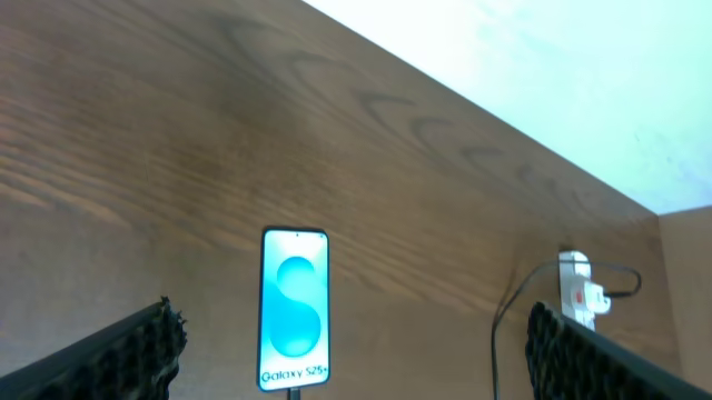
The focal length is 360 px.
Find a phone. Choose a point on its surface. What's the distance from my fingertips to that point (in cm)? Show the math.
Where the fingertips would meet: at (355, 328), depth ~ 9.5 cm
Phone: at (295, 328), depth ~ 36.9 cm
Ahead = object depth - fingertip depth = 36.9 - 9.5 = 27.4 cm
Right of the fingertips ~ -6.4 cm
Down from the fingertips ~ 9.7 cm
Total distance = sqrt(ahead**2 + right**2 + down**2) = sqrt(27.4**2 + (-6.4)**2 + 9.7**2) = 29.8 cm
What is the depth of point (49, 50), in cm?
32.2
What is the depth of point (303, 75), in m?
0.457
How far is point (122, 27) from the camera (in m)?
0.358
